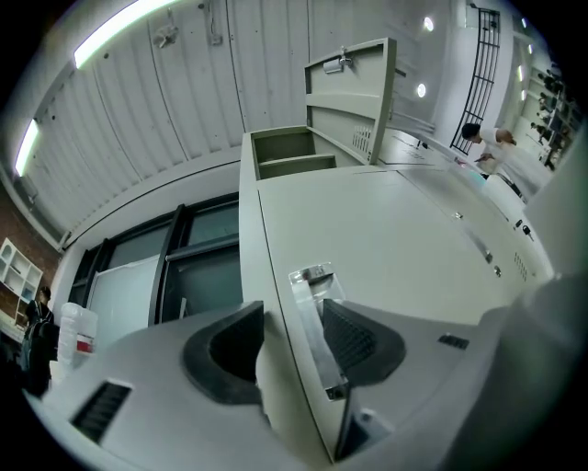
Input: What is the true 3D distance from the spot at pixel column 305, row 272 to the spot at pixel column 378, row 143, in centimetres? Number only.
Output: 28.9
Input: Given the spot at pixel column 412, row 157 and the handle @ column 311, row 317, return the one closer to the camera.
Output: handle @ column 311, row 317
